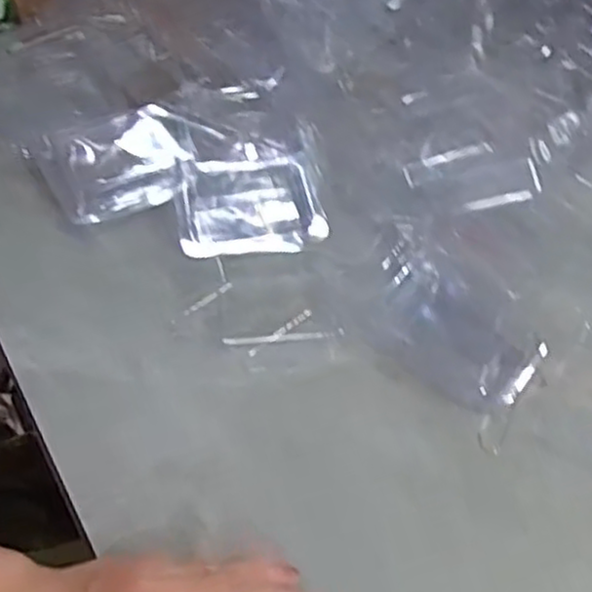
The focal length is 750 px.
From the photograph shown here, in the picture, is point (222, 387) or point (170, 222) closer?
point (222, 387)

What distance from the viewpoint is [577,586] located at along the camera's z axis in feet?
1.321

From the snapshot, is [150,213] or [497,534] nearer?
[497,534]

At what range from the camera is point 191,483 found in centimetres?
41.6

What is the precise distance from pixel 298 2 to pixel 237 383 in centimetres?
29.3

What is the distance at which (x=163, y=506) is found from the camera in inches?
15.98

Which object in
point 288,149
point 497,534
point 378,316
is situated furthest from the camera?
point 288,149

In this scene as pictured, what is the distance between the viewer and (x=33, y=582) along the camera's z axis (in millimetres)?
355

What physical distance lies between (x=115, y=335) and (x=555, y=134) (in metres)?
0.361

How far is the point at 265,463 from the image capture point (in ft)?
1.392

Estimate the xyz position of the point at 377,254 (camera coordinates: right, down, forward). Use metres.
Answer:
(0.053, -0.027, 0.484)

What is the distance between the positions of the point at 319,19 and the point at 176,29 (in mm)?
118

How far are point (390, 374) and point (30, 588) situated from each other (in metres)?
0.222

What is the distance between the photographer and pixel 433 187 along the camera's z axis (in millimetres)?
506

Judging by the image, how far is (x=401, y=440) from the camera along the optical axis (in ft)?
1.422

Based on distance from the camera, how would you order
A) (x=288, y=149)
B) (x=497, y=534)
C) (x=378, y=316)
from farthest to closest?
1. (x=288, y=149)
2. (x=378, y=316)
3. (x=497, y=534)

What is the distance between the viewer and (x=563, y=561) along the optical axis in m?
0.409

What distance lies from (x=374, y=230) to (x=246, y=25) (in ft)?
0.628

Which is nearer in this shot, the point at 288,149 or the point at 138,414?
the point at 138,414

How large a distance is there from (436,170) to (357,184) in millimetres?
56

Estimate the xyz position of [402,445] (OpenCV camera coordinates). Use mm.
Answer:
(60, 84, 433)

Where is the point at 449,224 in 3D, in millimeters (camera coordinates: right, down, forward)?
(99, -46, 486)

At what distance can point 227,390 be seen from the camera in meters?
0.439
